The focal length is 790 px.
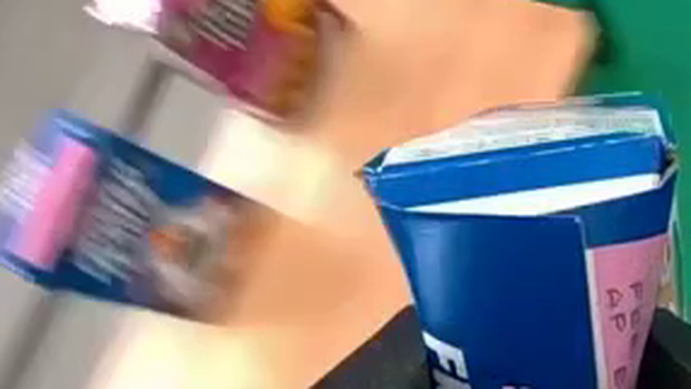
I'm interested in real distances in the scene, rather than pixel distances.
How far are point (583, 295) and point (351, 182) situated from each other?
1.150 feet

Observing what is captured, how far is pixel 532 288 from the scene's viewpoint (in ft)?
0.266

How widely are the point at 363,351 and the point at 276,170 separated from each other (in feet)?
1.217

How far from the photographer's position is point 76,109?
6.359 feet

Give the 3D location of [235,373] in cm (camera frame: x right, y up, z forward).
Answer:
(-5.6, -9.6, 43.0)

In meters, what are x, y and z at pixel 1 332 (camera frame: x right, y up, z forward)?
(-0.743, -0.304, 1.843)

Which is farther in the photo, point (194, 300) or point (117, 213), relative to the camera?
point (194, 300)

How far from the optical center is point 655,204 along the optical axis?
78 millimetres

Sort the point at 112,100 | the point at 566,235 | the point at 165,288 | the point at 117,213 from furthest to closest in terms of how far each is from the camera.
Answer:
the point at 112,100
the point at 165,288
the point at 117,213
the point at 566,235

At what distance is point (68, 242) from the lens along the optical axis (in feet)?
1.162

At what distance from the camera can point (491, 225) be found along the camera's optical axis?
0.267 feet

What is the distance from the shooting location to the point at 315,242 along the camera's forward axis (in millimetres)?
429

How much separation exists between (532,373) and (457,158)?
0.025 meters

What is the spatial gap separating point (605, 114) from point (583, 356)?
0.033 m

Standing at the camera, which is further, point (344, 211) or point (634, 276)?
point (344, 211)

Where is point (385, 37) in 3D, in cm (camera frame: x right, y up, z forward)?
(2.4, 8.9, 44.6)

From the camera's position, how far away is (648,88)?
15.82 inches

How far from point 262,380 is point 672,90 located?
0.265 m

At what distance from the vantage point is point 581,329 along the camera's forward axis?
8.0 centimetres

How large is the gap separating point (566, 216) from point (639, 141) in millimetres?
12

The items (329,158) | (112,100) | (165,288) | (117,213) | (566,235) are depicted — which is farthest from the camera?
(112,100)

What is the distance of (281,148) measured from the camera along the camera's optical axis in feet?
1.507
